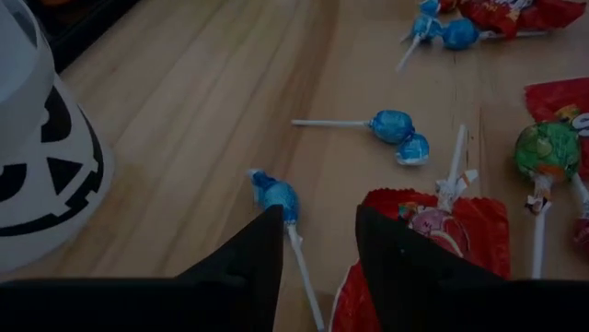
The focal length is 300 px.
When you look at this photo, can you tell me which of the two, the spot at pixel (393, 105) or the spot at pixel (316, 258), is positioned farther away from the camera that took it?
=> spot at pixel (393, 105)
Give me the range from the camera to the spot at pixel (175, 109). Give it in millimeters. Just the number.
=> 240
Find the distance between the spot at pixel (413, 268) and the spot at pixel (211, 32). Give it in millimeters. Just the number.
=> 311
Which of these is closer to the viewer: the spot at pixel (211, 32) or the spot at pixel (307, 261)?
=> spot at pixel (307, 261)
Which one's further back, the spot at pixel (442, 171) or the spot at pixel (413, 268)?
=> spot at pixel (442, 171)
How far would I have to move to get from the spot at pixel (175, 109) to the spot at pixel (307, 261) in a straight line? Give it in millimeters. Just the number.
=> 166
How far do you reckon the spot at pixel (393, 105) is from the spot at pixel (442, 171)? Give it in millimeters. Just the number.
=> 60
